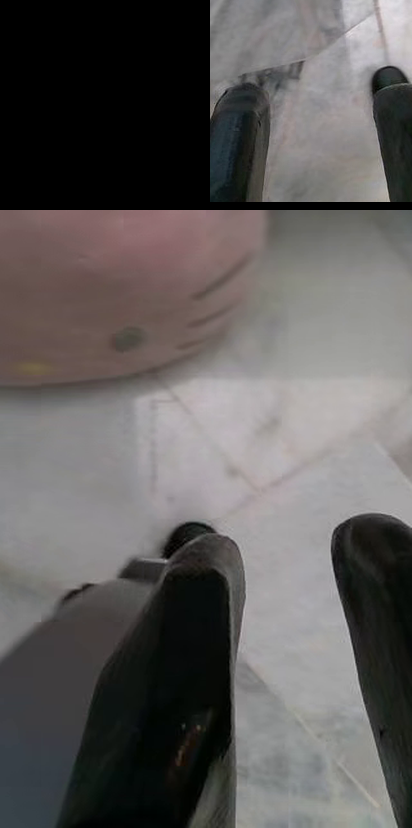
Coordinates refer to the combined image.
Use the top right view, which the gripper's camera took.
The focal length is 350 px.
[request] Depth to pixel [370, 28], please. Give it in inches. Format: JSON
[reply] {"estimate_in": 23.6}
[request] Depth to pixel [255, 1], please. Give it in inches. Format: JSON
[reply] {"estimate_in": 24.2}
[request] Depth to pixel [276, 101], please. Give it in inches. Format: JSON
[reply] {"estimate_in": 24.8}
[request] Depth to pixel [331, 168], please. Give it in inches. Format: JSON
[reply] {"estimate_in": 24.8}
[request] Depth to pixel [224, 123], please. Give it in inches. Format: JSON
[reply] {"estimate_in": 2.8}
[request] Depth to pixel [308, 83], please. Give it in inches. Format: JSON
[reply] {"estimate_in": 24.4}
